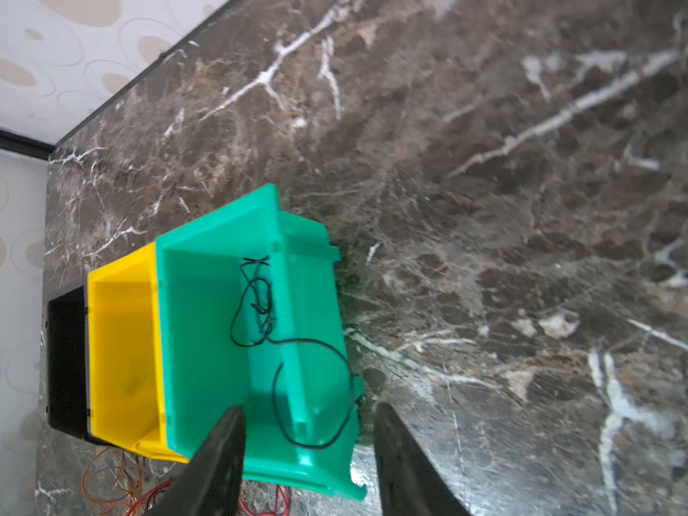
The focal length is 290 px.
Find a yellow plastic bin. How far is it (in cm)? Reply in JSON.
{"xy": [127, 420], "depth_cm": 27.7}
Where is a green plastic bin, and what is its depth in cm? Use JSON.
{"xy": [219, 375], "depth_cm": 23.1}
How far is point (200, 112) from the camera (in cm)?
33.2
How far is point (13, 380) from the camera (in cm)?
58.6
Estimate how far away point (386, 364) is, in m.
0.20
